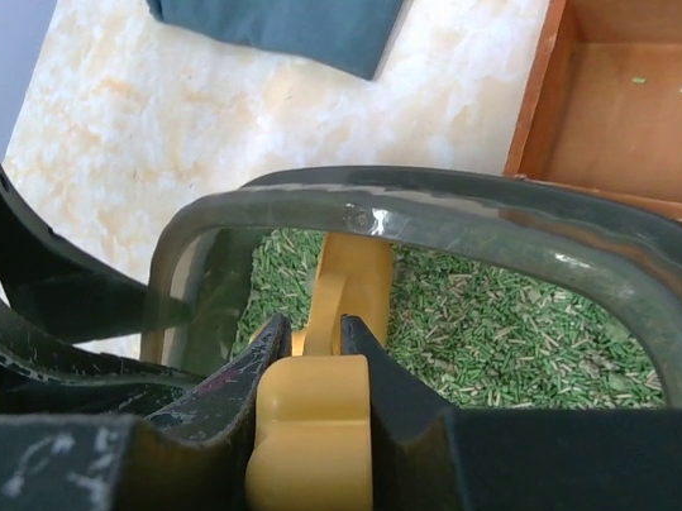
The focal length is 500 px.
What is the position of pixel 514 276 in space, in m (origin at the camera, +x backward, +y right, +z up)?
(-0.235, 0.082, -0.010)

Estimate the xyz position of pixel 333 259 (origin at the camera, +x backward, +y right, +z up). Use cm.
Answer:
(-19.1, -0.3, -0.2)

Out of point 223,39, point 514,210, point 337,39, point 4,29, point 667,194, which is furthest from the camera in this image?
point 4,29

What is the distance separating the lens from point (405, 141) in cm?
29.2

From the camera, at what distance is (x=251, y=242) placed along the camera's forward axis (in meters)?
0.289

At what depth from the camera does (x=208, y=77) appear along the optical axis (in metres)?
0.377

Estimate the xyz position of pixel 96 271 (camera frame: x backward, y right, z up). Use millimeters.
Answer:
(-225, -112, -7)

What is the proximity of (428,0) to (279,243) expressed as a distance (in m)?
0.169

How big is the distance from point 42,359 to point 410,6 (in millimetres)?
270

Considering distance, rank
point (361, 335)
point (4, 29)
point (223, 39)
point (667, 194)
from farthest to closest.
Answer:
point (4, 29)
point (223, 39)
point (667, 194)
point (361, 335)

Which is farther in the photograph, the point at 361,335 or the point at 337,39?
the point at 337,39

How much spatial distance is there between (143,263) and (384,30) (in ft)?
0.821

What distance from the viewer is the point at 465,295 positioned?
10.04 inches

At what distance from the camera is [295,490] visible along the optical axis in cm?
7.0

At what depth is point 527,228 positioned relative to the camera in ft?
0.473

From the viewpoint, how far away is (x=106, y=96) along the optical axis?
43.8 centimetres

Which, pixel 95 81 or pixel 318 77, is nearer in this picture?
pixel 318 77

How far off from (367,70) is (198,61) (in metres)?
0.158

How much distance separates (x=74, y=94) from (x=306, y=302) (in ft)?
1.122

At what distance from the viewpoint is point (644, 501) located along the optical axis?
0.104 ft

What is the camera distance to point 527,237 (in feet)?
0.471

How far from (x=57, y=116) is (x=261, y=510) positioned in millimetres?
512

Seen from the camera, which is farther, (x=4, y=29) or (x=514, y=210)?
(x=4, y=29)
